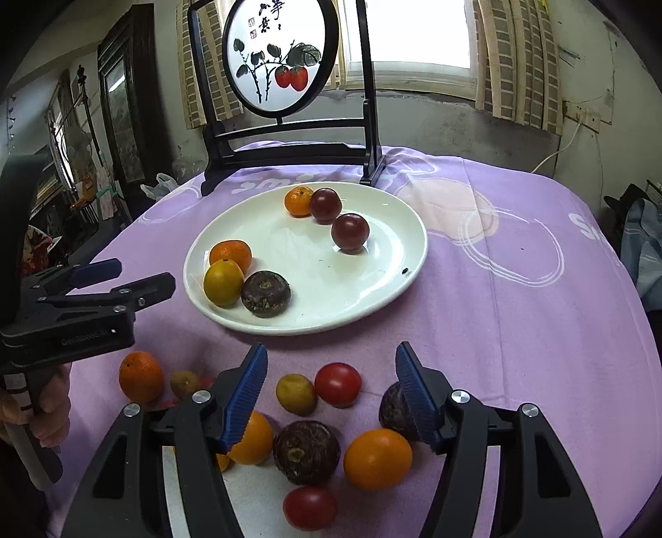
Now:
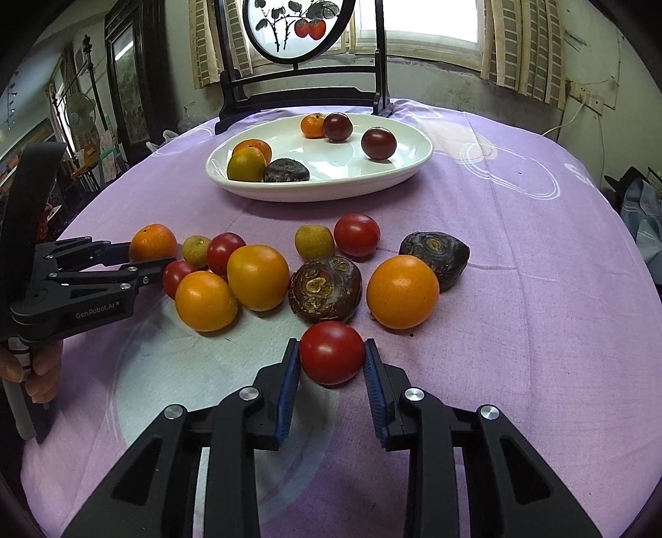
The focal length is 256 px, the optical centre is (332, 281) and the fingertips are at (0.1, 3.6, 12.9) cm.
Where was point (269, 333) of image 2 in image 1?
[261, 479]
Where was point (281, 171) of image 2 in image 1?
[259, 293]
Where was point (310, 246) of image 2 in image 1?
[291, 405]
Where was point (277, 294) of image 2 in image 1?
[263, 451]
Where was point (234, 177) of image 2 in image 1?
[211, 296]
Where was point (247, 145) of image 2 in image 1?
[223, 251]
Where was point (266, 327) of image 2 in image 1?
[257, 472]
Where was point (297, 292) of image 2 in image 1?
[280, 456]
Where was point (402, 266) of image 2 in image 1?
[377, 443]
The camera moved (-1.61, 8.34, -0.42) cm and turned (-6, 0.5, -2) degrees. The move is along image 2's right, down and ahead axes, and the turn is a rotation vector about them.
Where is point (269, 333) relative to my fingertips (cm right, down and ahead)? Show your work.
Match in image 1: (261, 479)
Lens distortion: too large to triangulate
Depth ~ 14.1 cm
Right of the camera = (x - centre x) * depth / focal length = (269 - 332) * 14.1 / 256 = -3.5 cm
Down from the camera = (y - centre y) * depth / focal length = (333 - 281) * 14.1 / 256 = 2.9 cm
Offset = (right, down, depth) - fingertips = (-3.5, 2.9, 14.1) - (0.1, 3.6, 12.9) = (-3.6, -0.7, 1.2) cm
Between the fingers? maybe
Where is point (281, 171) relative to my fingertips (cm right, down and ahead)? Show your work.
Match in image 1: (259, 293)
Lens distortion: too large to triangulate
Depth ~ 20.4 cm
Right of the camera ~ -4.4 cm
Down from the camera ~ -9.6 cm
Offset = (right, down, depth) - fingertips = (-4.4, -9.6, 20.4) - (0.1, 3.6, 12.9) = (-4.5, -13.2, 7.5) cm
Between the fingers? no
